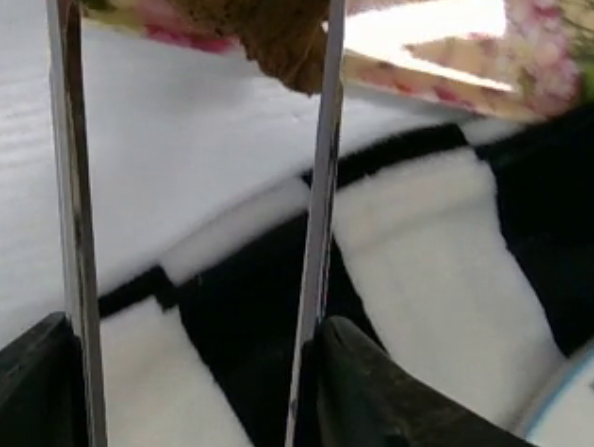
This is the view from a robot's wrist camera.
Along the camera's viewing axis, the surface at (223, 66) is 25 centimetres out.
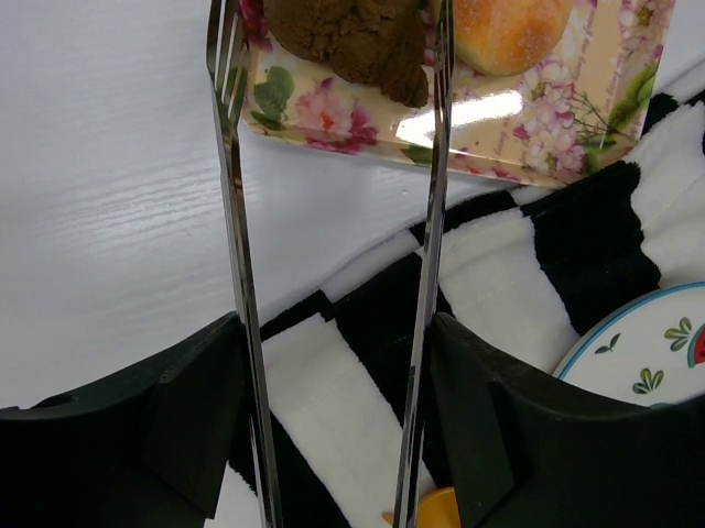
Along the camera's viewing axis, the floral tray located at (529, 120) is 23 centimetres out.
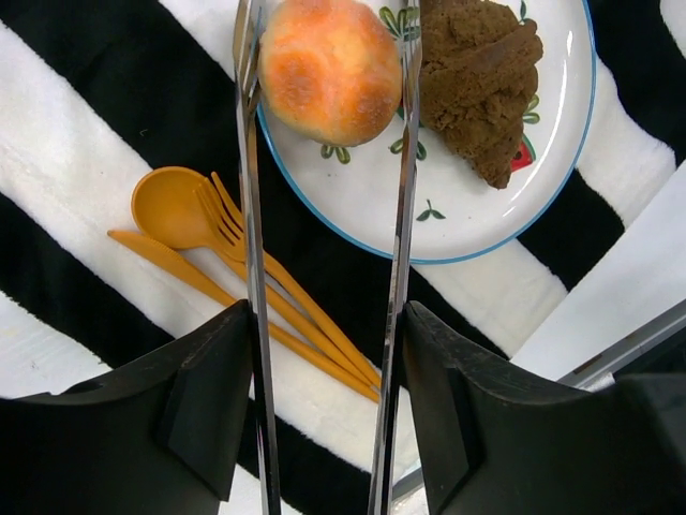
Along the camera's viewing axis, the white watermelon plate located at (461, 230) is 26 centimetres out.
